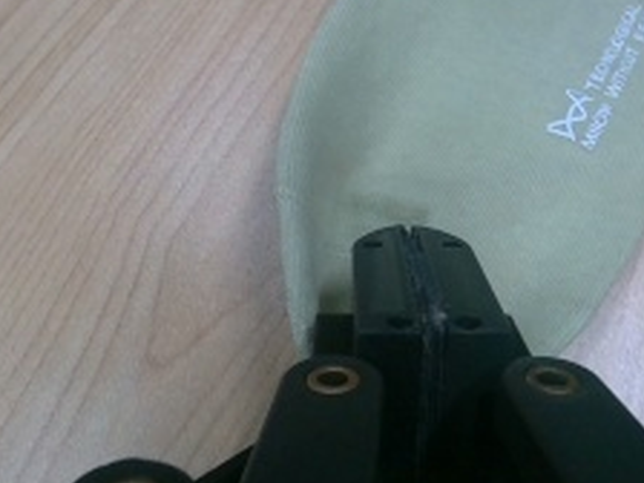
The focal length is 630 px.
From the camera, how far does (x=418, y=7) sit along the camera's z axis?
5.15 inches

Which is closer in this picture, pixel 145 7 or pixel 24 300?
pixel 24 300

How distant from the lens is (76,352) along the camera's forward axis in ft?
0.369

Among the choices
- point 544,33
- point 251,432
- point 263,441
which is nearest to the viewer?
point 263,441

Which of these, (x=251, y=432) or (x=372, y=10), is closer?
(x=251, y=432)

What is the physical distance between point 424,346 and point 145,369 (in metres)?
0.057

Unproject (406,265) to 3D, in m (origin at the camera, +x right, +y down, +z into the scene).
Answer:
(0.012, 0.004, 0.091)

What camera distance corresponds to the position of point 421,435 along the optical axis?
0.251ft

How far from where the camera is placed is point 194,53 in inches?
5.63

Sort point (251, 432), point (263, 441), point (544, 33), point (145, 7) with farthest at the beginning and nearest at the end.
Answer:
point (145, 7)
point (544, 33)
point (251, 432)
point (263, 441)

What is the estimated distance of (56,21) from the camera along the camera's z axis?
14.9cm

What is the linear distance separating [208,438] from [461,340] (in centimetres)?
5.1

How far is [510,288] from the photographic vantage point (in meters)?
0.098

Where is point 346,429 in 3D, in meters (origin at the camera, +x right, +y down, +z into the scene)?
(0.003, 0.019, 0.062)

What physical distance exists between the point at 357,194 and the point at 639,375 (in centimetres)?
5.8

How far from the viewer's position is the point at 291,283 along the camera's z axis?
0.348 ft

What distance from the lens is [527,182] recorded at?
10.7cm

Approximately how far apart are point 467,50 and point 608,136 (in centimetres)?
3.3

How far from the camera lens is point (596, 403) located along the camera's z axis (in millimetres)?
66

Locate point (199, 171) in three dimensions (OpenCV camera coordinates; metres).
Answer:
(-0.025, -0.014, 0.129)

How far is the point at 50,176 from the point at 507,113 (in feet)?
0.301

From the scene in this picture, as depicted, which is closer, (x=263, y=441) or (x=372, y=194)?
(x=263, y=441)

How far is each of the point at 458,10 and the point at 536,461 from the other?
10.0cm
